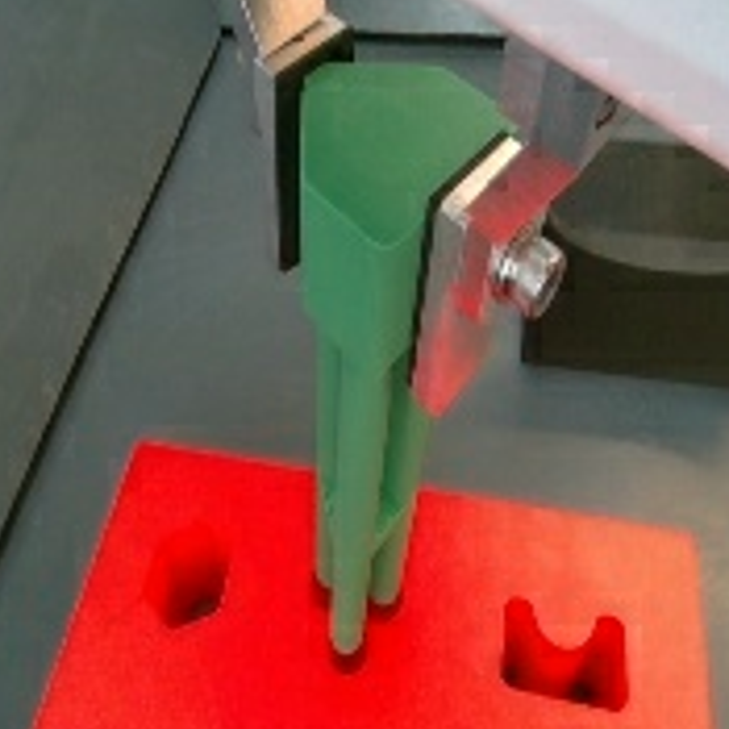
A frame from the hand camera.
The range from the camera to pixel (489,547) is 248 millimetres.
Pixel (264,89) sits 130 millimetres from the camera.
Of pixel (181,693) and pixel (231,418), nearest the camera position is pixel (181,693).
In the real scene, pixel (181,693) and pixel (52,110) are separated by 285 millimetres, point to point.
The image puts pixel (56,435) at a depth of 351 millimetres.
Taking depth into account, pixel (231,418) and pixel (410,260) are 245 millimetres apart.
Measured point to point, pixel (264,89) and pixel (56,435) are 277 millimetres apart.
The estimated depth of pixel (52,110) from the camera is 386 millimetres.
